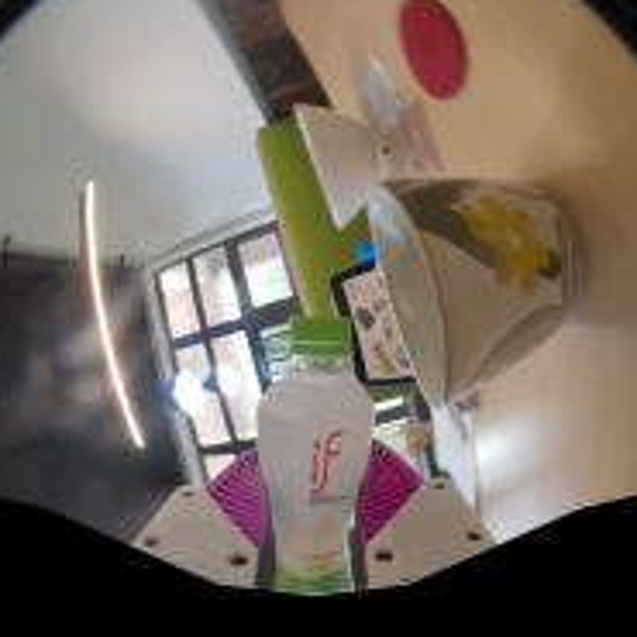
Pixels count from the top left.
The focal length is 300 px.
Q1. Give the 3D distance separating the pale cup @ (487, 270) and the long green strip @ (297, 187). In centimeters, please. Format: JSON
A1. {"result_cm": 119.9}

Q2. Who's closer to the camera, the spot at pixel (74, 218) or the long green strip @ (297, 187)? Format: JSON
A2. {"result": "long green strip @ (297, 187)"}

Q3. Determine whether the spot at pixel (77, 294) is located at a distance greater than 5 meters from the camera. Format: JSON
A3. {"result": false}

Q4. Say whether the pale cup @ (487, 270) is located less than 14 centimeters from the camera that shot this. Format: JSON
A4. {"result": true}

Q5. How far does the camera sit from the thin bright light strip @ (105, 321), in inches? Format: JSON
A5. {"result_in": 39.4}

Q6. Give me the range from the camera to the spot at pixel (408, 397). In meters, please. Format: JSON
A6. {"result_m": 2.779}

